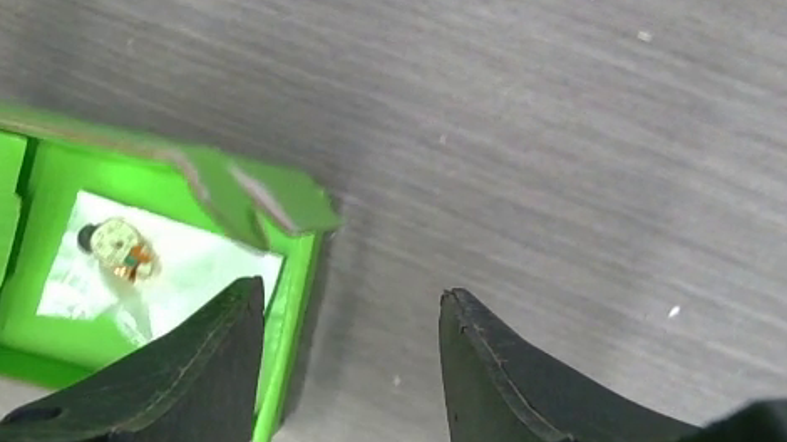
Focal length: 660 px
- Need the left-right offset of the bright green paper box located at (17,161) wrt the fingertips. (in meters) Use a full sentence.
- The lateral shift required before the jaws line up with the bright green paper box located at (17,161) is 0.114 m to the left.
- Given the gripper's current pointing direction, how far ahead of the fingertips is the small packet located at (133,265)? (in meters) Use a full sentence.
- The approach depth from the fingertips to the small packet located at (133,265) is about 0.049 m.
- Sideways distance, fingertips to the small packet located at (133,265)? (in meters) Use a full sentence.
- Lining my fingers up with the small packet located at (133,265) takes a sideways move of 0.076 m to the left.
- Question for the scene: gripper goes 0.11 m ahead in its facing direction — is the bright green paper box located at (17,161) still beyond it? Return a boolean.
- False
